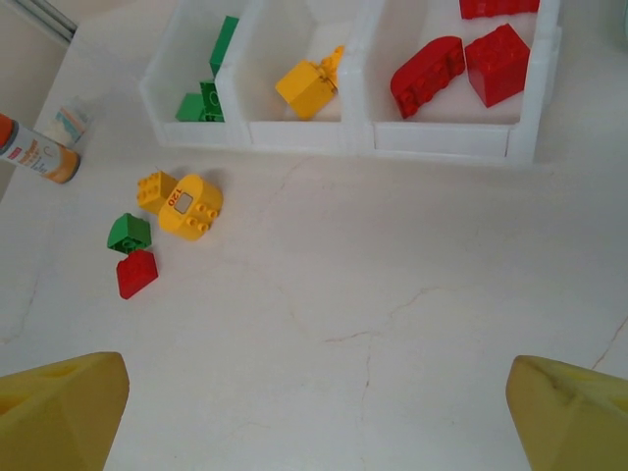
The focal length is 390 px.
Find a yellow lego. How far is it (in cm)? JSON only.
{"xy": [192, 206], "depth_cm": 36.4}
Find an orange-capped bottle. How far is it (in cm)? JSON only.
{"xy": [25, 147], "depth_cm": 48.7}
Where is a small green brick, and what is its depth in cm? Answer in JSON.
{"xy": [130, 235], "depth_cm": 39.6}
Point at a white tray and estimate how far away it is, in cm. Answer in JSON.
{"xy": [280, 33], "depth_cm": 36.3}
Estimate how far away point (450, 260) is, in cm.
27.0
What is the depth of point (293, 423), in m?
0.284
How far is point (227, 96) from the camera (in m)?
0.332
